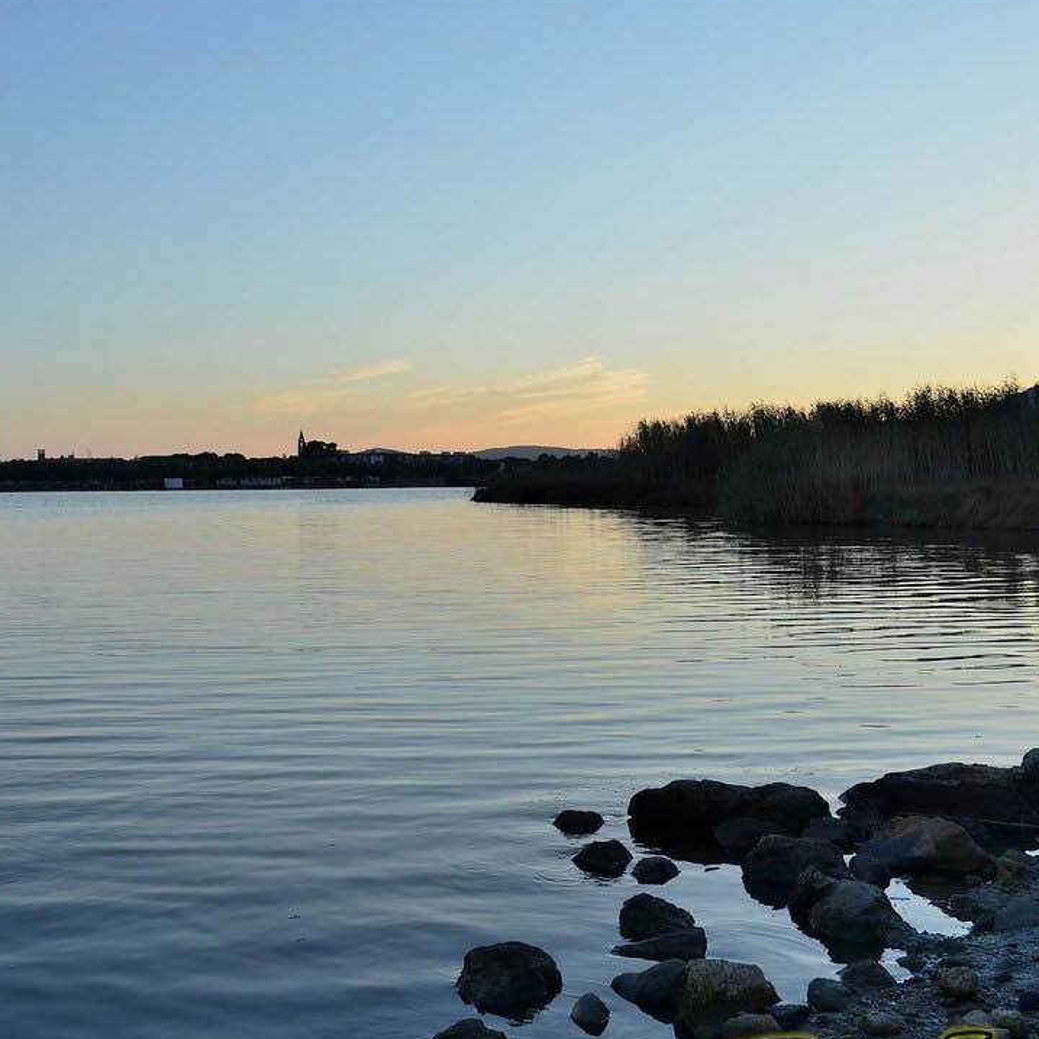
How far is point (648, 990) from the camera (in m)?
7.445
